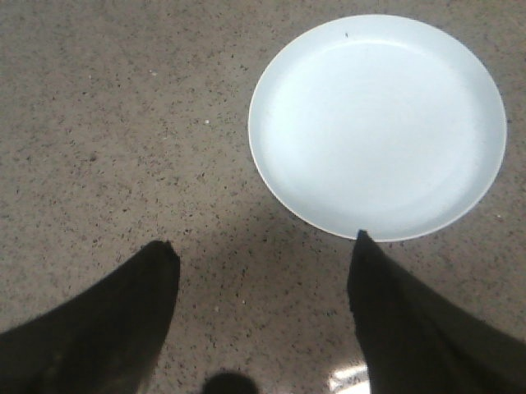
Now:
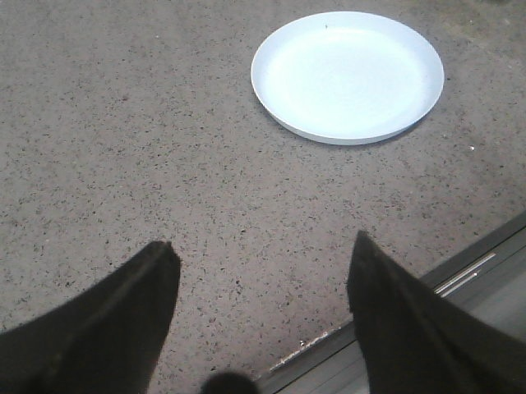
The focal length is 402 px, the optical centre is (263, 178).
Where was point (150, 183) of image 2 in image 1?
hidden
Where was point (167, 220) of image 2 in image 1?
hidden
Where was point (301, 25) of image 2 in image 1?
[313, 36]
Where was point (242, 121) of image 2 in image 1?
[242, 191]
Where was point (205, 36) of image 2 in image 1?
[188, 46]
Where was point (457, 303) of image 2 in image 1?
out of view
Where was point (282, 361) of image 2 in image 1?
out of view
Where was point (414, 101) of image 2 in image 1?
[462, 164]
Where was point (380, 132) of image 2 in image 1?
[416, 215]
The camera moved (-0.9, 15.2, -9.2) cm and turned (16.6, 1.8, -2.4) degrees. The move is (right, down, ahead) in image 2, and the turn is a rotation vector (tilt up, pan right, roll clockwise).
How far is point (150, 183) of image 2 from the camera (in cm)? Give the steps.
In image 1: hidden, so can't triangulate
Depth by eye ≈ 35.2 cm
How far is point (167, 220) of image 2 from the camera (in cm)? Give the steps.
In image 1: hidden, so can't triangulate
Depth by eye ≈ 33.0 cm
